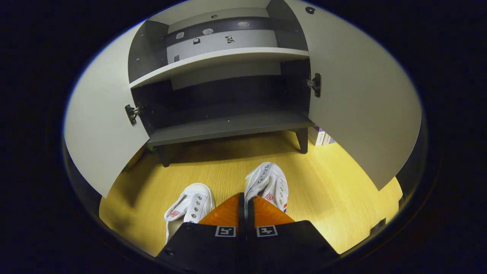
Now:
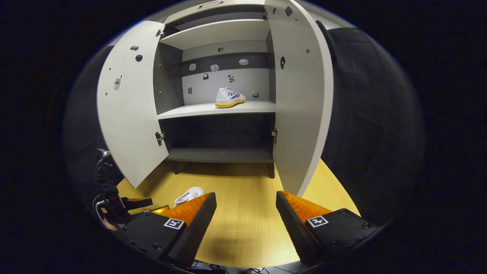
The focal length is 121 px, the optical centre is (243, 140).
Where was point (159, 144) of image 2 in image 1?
[133, 123]
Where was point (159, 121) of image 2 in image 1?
[133, 90]
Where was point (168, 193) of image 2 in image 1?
[158, 197]
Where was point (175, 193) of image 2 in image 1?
[167, 197]
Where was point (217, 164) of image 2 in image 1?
[221, 145]
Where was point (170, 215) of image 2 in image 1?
on the gripper
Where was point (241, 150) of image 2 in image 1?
[258, 117]
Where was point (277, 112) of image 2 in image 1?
[310, 55]
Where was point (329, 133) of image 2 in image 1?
hidden
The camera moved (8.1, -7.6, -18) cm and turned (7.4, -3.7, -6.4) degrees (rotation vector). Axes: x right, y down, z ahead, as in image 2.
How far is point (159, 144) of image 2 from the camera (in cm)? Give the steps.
Same point in image 1: (133, 123)
Lens distortion: too large to triangulate
Depth by eye ≈ 44.6 cm
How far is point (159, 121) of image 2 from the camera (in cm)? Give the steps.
Same point in image 1: (133, 90)
Lens distortion: too large to triangulate
Depth by eye ≈ 44.2 cm
